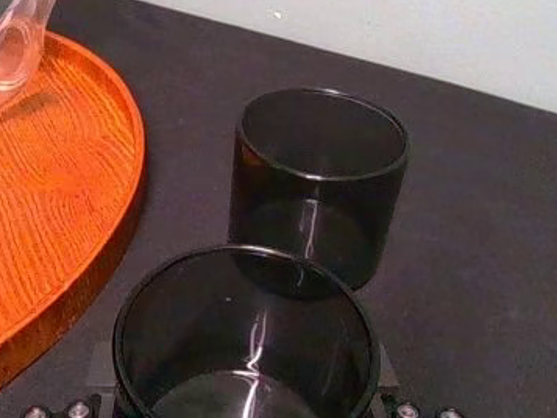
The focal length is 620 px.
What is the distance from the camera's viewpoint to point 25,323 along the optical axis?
0.20 meters

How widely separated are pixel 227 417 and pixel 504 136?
248 millimetres

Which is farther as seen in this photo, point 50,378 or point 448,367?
point 448,367

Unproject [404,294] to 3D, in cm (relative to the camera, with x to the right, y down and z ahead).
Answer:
(5.0, 3.4, 25.4)

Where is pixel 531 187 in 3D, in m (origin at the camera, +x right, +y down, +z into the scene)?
(0.126, -0.011, 0.322)

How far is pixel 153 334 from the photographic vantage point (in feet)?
0.59

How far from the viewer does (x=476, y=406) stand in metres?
0.22

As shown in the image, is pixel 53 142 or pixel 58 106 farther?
pixel 58 106

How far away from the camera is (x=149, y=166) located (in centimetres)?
30.7

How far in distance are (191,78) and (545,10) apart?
21.6 centimetres

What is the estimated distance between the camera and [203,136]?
1.089 ft

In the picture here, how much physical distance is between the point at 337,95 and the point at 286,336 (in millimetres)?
114

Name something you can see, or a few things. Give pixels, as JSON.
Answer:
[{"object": "glass", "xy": [247, 357]}]

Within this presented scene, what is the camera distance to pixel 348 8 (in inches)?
16.70

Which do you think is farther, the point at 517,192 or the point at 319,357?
the point at 517,192

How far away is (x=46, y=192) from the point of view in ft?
0.90

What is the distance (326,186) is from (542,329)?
0.11 meters

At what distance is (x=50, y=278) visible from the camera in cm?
23.4
